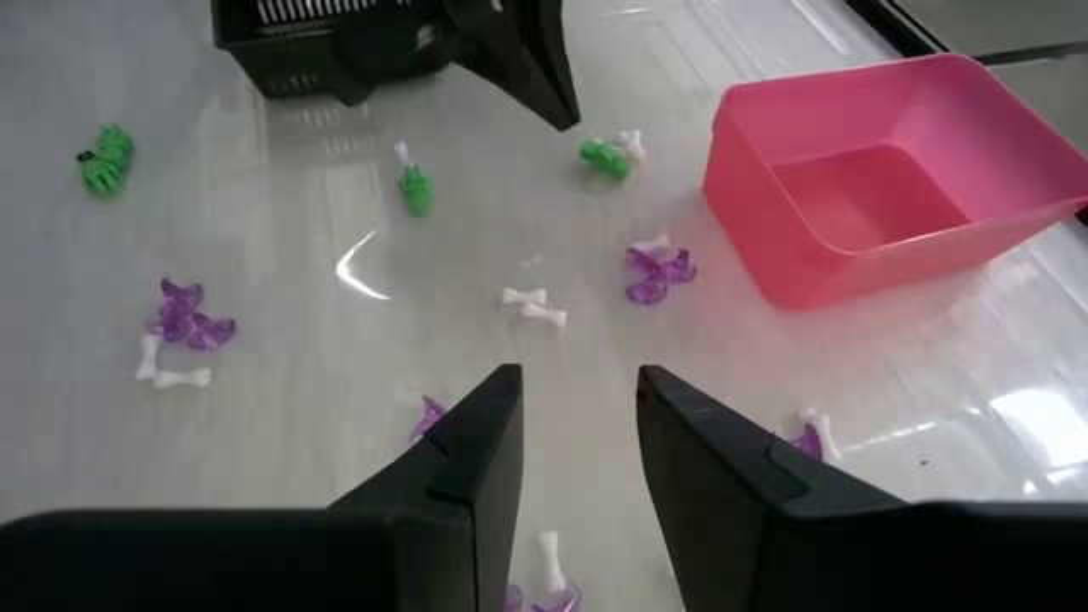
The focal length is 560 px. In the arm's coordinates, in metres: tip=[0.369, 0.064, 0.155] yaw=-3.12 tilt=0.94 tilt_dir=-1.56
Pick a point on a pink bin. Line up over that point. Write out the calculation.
Pink bin: pixel (867, 179)
Where the gripper would land: (561, 545)
Offset right in the image ~ 0.214 m
Offset up in the image ~ 0.233 m
Image right, in the arm's axes = (cos(yaw), sin(yaw)) = (cos(-3.12), sin(-3.12)) = (-1.000, -0.022)
Image up, in the arm's axes = (-sin(yaw), cos(yaw)) = (0.022, -1.000)
Move = offset right * image right + offset up * image up = 0.214 * (-1.000, -0.022) + 0.233 * (0.022, -1.000) = (-0.209, -0.238) m
New position = tip + move = (0.369, 0.064) + (-0.209, -0.238) = (0.160, -0.174) m
Length of the move = sqrt((-0.209)**2 + (-0.238)**2) = 0.317 m
Lined up before the move (within 0.02 m)? 0.317 >= 0.02, so no
